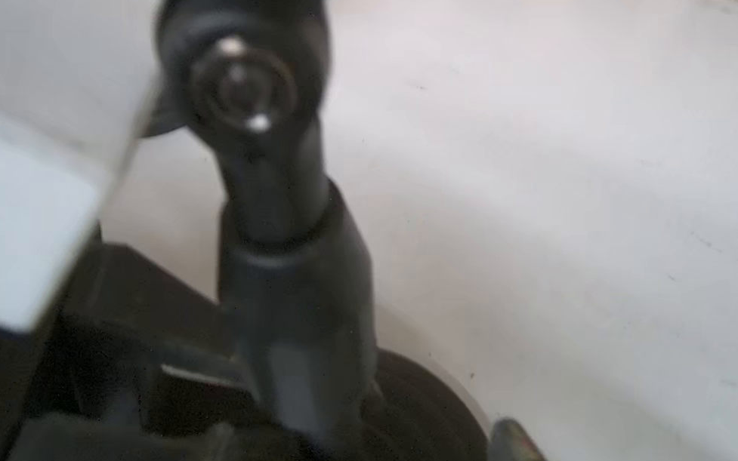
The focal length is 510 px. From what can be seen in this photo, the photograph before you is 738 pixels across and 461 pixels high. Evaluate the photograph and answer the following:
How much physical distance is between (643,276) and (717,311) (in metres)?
0.03

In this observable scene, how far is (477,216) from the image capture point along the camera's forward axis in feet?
0.89

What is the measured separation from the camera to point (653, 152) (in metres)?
0.29

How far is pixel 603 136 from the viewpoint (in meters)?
0.30

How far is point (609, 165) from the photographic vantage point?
28.9 cm

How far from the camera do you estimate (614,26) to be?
1.231ft

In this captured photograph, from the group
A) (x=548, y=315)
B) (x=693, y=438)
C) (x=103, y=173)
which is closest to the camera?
(x=103, y=173)

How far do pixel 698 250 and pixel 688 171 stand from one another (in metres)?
0.05

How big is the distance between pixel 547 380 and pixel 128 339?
168mm

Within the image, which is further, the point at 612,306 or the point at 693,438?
the point at 612,306

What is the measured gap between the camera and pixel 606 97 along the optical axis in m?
0.33

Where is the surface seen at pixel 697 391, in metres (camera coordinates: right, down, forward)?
(0.132, 0.059, 0.217)

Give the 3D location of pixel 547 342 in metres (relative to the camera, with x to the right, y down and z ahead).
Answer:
(0.077, 0.044, 0.230)

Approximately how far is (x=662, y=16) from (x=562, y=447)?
12.89 inches

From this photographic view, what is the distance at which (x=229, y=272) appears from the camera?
7.5 centimetres

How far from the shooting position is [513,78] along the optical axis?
338mm

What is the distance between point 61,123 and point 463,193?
24.6 centimetres

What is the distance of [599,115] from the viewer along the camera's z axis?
12.40 inches

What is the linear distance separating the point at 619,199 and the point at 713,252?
4.7cm

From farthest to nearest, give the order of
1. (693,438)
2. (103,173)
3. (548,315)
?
(548,315)
(693,438)
(103,173)

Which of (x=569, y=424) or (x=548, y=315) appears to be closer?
(x=569, y=424)

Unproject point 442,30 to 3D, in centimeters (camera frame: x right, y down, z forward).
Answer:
(5.6, -14.4, 37.5)
